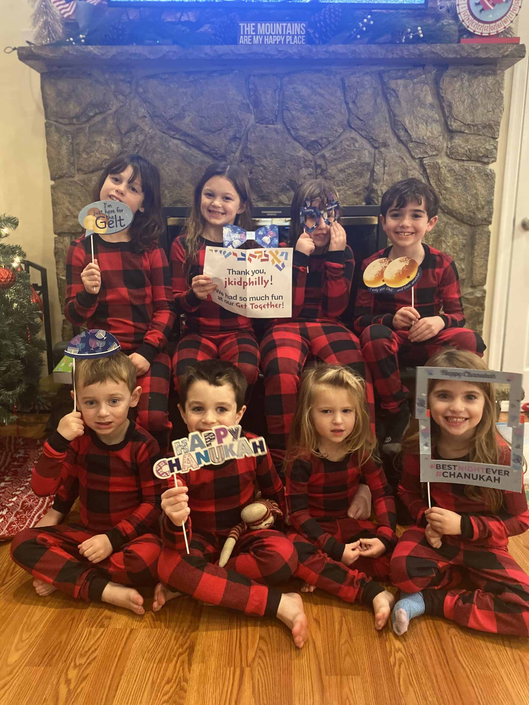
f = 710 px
What would the blue bow tie prop at (257, 235) measure tip to tip (meters)? Format: JSON
=> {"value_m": 0.14}
Estimate the true distance between the blue kippah prop at (92, 345) and the blue bow tie prop at (257, 235). (Unit: meters) Format: JSON
=> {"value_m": 0.53}
Compute the depth of the blue sock in camera coordinates. (Unit: meters) Format: JSON
=> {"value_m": 1.34}
